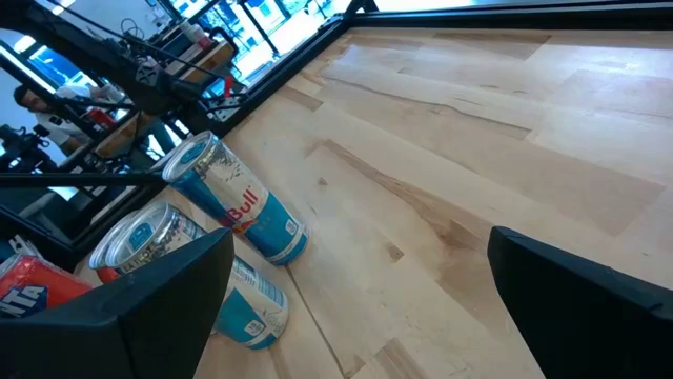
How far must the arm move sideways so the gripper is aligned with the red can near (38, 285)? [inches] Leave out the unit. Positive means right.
-13

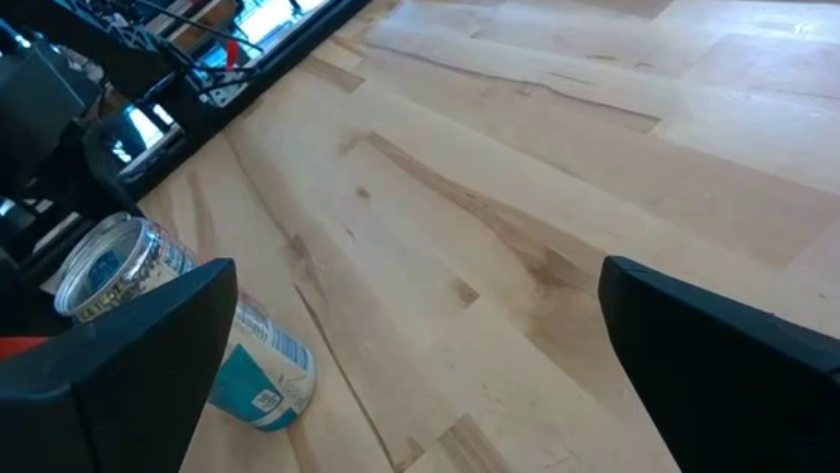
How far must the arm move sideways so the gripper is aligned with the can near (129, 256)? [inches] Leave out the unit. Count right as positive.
-5

